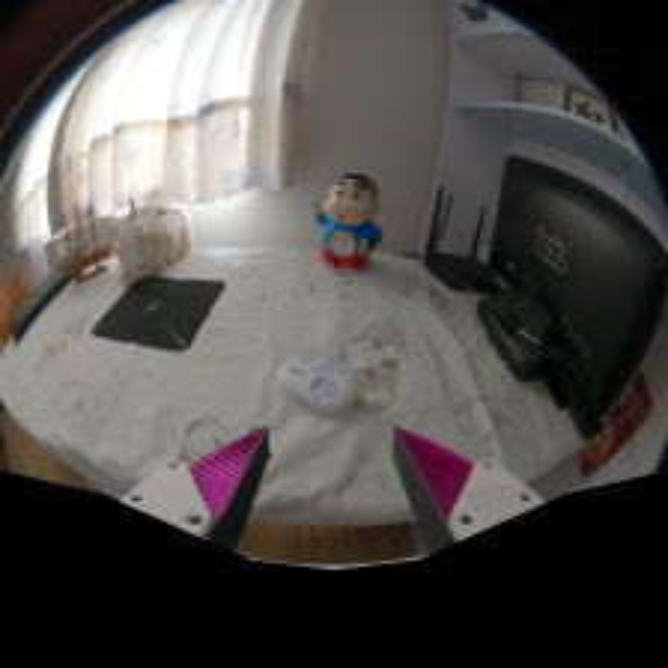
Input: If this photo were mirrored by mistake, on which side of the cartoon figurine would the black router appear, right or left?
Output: left
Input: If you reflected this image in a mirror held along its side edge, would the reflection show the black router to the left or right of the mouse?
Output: left
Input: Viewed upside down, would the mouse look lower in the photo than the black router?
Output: no
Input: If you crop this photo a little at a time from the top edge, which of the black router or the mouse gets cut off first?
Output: the black router
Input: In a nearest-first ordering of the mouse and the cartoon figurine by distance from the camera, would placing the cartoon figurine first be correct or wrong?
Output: wrong
